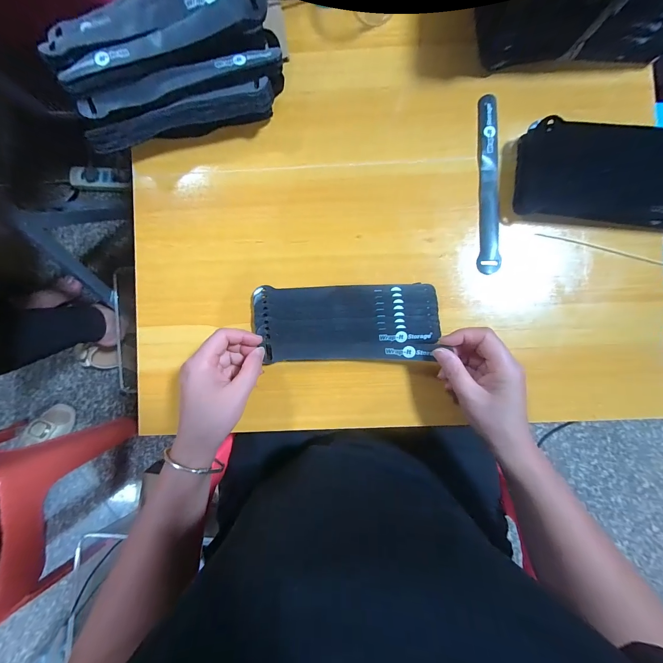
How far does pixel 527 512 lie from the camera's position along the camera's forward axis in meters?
0.28

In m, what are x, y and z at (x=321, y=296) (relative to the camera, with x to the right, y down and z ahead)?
(-0.012, -0.039, 0.335)

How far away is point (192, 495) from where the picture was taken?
26.5 centimetres

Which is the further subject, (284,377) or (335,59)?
(335,59)

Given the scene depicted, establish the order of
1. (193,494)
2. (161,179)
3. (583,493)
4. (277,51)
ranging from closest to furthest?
(193,494) → (277,51) → (161,179) → (583,493)

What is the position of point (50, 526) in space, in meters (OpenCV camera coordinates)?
(-0.823, 0.572, 0.876)

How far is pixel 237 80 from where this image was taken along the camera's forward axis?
31.5 centimetres

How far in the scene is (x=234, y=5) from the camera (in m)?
0.28

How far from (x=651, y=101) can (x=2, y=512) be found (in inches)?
45.55

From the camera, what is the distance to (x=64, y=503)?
0.86 meters

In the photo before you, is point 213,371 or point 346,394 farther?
point 346,394

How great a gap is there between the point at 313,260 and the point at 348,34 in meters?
0.29

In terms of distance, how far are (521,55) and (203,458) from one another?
0.56 metres

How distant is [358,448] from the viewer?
13.22 inches

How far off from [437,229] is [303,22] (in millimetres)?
310

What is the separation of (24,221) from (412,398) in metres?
0.72

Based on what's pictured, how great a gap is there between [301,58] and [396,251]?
0.879 feet

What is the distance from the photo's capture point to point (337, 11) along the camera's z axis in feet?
1.22

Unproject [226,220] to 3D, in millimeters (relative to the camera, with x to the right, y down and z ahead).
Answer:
(-123, -130, 350)

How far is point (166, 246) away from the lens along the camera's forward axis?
1.144 ft

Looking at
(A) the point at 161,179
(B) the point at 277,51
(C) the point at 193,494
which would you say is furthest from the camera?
(A) the point at 161,179

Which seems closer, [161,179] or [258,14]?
[258,14]

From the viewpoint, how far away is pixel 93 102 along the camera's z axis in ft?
0.98
